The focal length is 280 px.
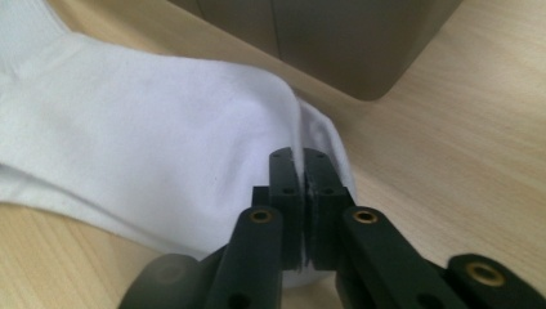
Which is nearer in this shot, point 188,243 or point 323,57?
point 188,243

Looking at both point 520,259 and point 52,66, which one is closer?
point 520,259

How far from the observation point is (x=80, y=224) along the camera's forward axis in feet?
0.363

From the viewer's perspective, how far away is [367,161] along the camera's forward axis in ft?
0.397

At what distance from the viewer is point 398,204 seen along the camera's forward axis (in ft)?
0.367

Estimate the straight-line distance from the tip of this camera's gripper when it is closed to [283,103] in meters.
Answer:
0.030

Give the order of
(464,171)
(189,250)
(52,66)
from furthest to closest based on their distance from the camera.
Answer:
(52,66) > (464,171) > (189,250)

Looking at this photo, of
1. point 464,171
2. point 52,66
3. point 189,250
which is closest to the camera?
point 189,250

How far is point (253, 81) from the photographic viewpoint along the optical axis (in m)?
0.125

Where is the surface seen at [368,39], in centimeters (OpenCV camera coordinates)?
(3.5, -4.2, 10.1)

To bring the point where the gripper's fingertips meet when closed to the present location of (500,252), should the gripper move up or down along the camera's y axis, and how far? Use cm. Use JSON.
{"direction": "down", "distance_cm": 2.7}

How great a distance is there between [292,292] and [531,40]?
171mm

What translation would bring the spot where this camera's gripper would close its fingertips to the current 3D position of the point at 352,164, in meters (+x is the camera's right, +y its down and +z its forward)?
(0.026, -0.004, 0.008)

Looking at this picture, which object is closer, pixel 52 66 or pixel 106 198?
pixel 106 198

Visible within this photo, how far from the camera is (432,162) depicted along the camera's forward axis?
0.388 feet

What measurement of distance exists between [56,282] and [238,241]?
101 mm

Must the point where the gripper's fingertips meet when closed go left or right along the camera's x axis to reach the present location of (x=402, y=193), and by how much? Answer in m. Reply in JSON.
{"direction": "right", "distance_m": 0.044}

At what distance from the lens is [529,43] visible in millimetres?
142

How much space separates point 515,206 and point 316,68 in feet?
0.326

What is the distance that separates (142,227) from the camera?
0.320ft

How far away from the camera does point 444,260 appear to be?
0.101 metres

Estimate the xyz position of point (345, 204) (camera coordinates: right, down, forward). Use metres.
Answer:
(0.020, 0.013, 0.076)

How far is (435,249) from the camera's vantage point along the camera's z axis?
0.339 feet

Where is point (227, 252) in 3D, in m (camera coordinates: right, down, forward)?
(-0.009, 0.021, 0.059)

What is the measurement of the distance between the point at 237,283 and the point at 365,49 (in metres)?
0.094

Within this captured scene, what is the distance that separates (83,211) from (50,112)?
64 millimetres

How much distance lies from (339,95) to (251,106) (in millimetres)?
46
